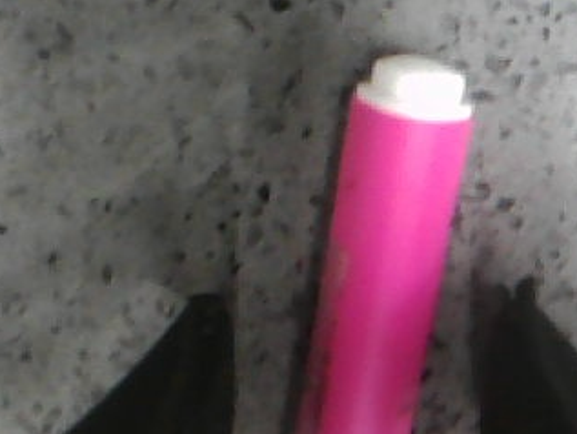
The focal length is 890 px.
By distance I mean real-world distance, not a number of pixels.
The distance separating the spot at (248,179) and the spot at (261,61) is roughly 0.7 in.
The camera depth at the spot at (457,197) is 4.9 in.
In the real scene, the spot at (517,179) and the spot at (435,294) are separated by 0.8 in, point to point.
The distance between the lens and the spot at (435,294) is 4.7 in.
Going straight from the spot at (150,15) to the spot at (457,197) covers 2.0 in.
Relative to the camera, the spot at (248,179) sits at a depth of 5.0 in.
